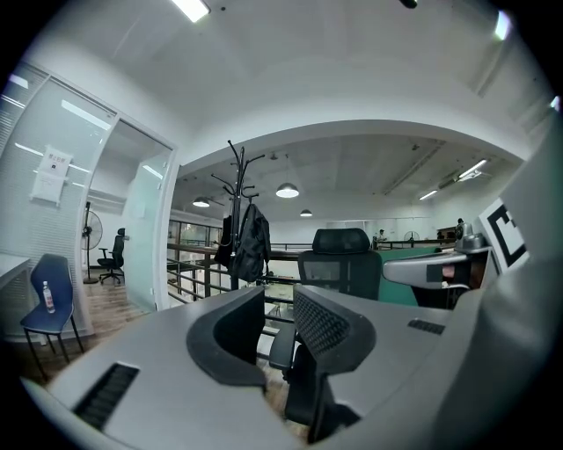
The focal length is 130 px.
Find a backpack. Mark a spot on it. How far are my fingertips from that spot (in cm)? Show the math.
Where the fingertips would meet: at (289, 283), depth ≈ 11.0 cm
Backpack: at (247, 264), depth ≈ 62.7 cm
Ahead = object depth - fingertip depth = 62.7 - 11.0 = 51.7 cm
Right of the fingertips ≈ -17.1 cm
Down from the fingertips ≈ 15.6 cm
Straight-line distance = √(ahead² + right² + down²) = √(51.7² + (-17.1)² + 15.6²) = 56.6 cm
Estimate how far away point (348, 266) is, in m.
0.719
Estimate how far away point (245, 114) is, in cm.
139.9
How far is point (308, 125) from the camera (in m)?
1.065
